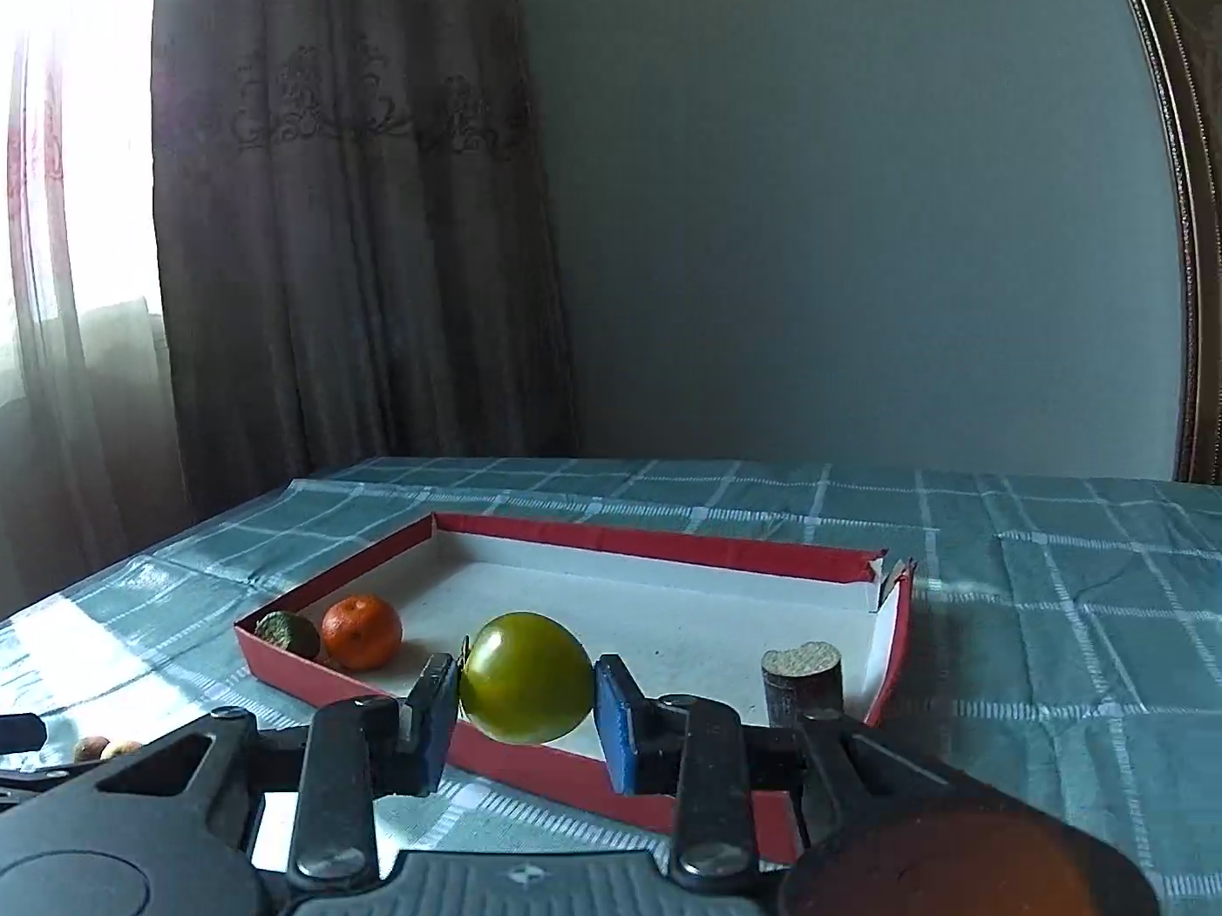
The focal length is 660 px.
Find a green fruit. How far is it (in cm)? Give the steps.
Location: (529, 678)
Edge pixels: (526, 612), (526, 742)
Span in the image = 742 - 612 = 130 px
Actual span ≈ 2.8 cm
Depth = focal length * actual span / span in the image = 660 * 2.8 / 130 = 14.2 cm
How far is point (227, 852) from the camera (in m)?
0.06
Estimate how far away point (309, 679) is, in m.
0.30
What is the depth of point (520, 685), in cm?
12.9
